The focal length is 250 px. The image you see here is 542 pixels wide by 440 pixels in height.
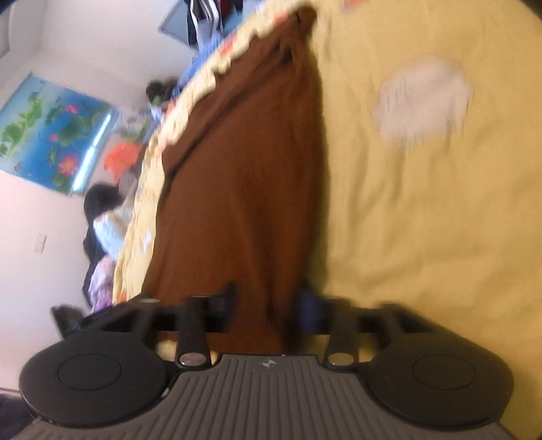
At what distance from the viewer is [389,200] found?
134mm

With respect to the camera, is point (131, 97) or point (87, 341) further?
point (131, 97)

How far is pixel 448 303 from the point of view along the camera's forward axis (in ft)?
0.314

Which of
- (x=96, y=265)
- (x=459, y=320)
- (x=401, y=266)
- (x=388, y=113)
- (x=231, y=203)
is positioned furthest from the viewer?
(x=96, y=265)

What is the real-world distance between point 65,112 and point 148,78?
114.9 cm

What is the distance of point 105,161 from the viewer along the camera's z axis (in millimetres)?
1598

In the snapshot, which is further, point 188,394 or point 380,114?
point 380,114

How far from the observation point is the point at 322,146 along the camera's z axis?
0.620ft

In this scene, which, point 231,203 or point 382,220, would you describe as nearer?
point 382,220

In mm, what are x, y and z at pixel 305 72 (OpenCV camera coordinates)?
(40, -166, 233)

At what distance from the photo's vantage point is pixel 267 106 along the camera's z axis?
0.273 metres

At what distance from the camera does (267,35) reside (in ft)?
1.206

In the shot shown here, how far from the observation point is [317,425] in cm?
3.7

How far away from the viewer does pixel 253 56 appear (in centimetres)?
36.9

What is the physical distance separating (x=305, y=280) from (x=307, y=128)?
12.9 centimetres

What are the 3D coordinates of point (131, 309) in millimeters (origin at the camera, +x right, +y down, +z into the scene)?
(-50, 30, 79)

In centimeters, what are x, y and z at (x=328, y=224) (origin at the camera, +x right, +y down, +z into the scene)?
(4.0, -0.2, 16.4)

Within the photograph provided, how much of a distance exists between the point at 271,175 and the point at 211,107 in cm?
30.2

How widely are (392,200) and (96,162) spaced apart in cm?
277.8

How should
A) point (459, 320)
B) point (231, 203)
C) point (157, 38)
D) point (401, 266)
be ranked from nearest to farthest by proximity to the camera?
point (459, 320), point (401, 266), point (231, 203), point (157, 38)

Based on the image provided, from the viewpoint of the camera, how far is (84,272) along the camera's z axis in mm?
1833

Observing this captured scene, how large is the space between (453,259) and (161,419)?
0.131m

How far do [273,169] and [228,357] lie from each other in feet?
0.600
